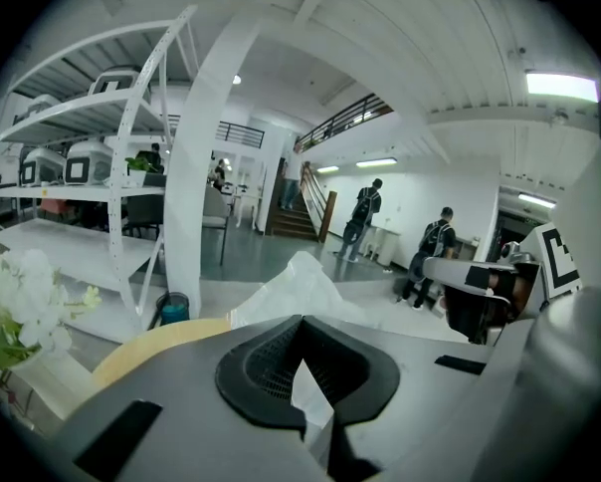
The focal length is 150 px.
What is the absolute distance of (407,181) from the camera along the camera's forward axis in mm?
2858

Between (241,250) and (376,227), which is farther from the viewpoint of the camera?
(376,227)

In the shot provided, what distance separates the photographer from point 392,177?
318.7 centimetres

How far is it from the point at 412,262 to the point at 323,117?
22.040 feet

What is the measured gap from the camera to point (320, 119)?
5.46 m

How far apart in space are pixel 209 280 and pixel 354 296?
1.79 m

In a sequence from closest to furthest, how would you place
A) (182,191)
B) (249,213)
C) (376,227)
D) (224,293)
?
1. (182,191)
2. (224,293)
3. (376,227)
4. (249,213)

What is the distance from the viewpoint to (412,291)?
2.49m

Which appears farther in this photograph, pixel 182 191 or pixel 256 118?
pixel 256 118

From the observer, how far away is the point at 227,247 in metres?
1.95

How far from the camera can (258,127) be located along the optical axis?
17.258 ft

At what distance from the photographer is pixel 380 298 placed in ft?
7.02

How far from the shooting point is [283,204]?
388.1 centimetres

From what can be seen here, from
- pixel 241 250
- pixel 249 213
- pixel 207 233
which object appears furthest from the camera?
pixel 249 213

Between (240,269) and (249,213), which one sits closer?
(240,269)

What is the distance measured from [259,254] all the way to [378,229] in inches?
104.29

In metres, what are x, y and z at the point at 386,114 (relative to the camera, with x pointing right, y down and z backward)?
(1.484, -2.190, -1.924)

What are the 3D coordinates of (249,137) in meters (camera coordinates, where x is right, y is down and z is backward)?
(-2.031, -4.118, -5.143)

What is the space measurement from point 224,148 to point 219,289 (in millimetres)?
5765

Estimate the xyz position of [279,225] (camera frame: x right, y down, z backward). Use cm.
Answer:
(-48.7, -35.4, -339.3)

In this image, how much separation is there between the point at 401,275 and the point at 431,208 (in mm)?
1466

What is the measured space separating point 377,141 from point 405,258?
2495 mm

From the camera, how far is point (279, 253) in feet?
7.32
